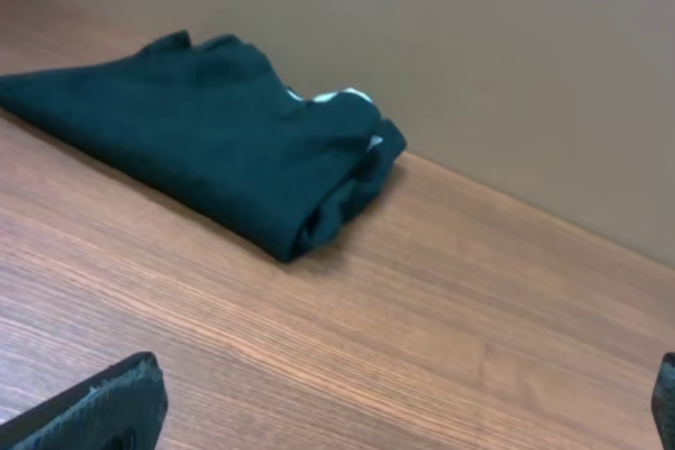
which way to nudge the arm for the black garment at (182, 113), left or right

left

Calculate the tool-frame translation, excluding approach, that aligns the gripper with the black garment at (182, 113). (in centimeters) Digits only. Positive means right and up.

[-19.2, -4.8]

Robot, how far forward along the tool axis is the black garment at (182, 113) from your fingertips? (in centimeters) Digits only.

33.6

